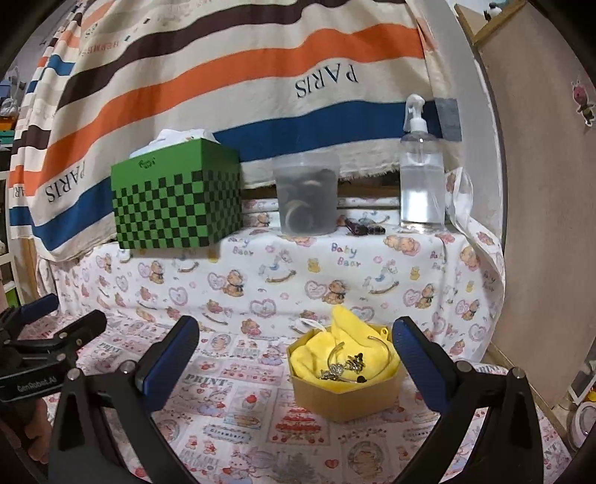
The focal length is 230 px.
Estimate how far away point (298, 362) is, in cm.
19.9
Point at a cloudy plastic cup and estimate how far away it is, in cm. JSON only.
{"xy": [307, 196], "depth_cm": 27.8}
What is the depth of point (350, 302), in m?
0.287
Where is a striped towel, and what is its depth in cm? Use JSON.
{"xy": [224, 75], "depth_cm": 28.6}
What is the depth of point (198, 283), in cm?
29.7
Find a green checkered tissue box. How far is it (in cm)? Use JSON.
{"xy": [179, 201], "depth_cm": 24.8}
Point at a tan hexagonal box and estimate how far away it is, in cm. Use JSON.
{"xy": [346, 397], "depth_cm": 15.2}
